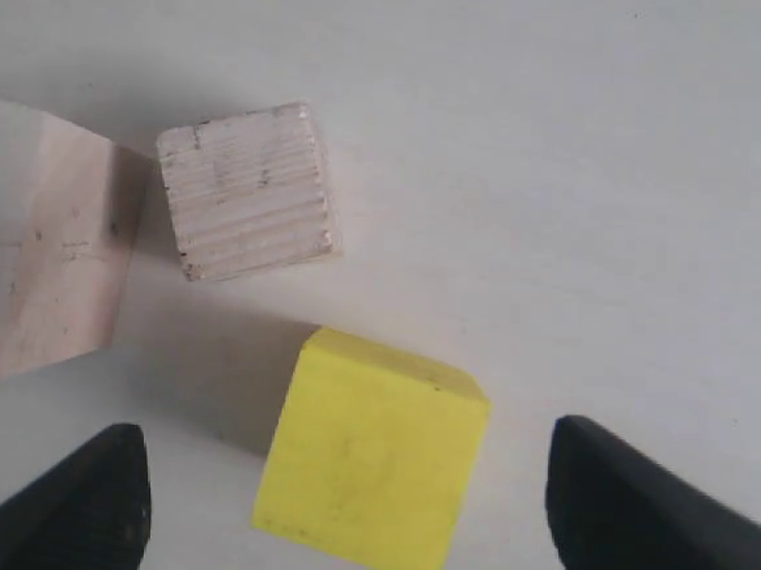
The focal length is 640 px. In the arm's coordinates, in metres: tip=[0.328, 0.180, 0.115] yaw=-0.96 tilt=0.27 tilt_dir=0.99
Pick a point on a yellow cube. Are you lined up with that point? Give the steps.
Yellow cube: pixel (382, 424)
Spot straight below the gripper: (365, 372)
Gap right in the image: about 0.005 m
Gap up in the image: about -0.015 m
Image right, in the arm's axes = (cos(yaw), sin(yaw)) = (cos(-0.96), sin(-0.96)) = (0.574, -0.819)
Image up, in the arm's axes = (-sin(yaw), cos(yaw)) = (0.819, 0.574)
Move = gap right * image right + gap up * image up = 0.005 * (0.574, -0.819) + (-0.015) * (0.819, 0.574) = (-0.009, -0.013) m
New position = tip + move = (0.328, 0.180) + (-0.009, -0.013) = (0.319, 0.167) m
Distance to move = sqrt((-0.009)^2 + (-0.013)^2) = 0.016 m
Lined up (within 0.02 m)? 0.016 < 0.02, so yes
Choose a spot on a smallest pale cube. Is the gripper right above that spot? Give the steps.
Smallest pale cube: pixel (245, 177)
Spot straight below the gripper: (365, 372)
Gap right in the image: about -0.041 m
Gap up in the image: about 0.059 m
Image right, in the arm's axes = (cos(yaw), sin(yaw)) = (cos(-0.96), sin(-0.96)) = (0.574, -0.819)
Image up, in the arm's axes = (-sin(yaw), cos(yaw)) = (0.819, 0.574)
Move = gap right * image right + gap up * image up = -0.041 * (0.574, -0.819) + 0.059 * (0.819, 0.574) = (0.025, 0.067) m
New position = tip + move = (0.328, 0.180) + (0.025, 0.067) = (0.353, 0.247) m
Distance to move = sqrt(0.025^2 + 0.067^2) = 0.072 m
Lined up (within 0.02 m)? 0.072 >= 0.02, so no
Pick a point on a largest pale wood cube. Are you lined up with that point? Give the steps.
Largest pale wood cube: pixel (33, 201)
Spot straight below the gripper: (365, 372)
Gap right in the image: about -0.095 m
Gap up in the image: about 0.049 m
Image right, in the arm's axes = (cos(yaw), sin(yaw)) = (cos(-0.96), sin(-0.96)) = (0.574, -0.819)
Image up, in the arm's axes = (-sin(yaw), cos(yaw)) = (0.819, 0.574)
Move = gap right * image right + gap up * image up = -0.095 * (0.574, -0.819) + 0.049 * (0.819, 0.574) = (-0.014, 0.106) m
New position = tip + move = (0.328, 0.180) + (-0.014, 0.106) = (0.314, 0.286) m
Distance to move = sqrt((-0.014)^2 + 0.106^2) = 0.107 m
Lined up (within 0.02 m)? 0.107 >= 0.02, so no
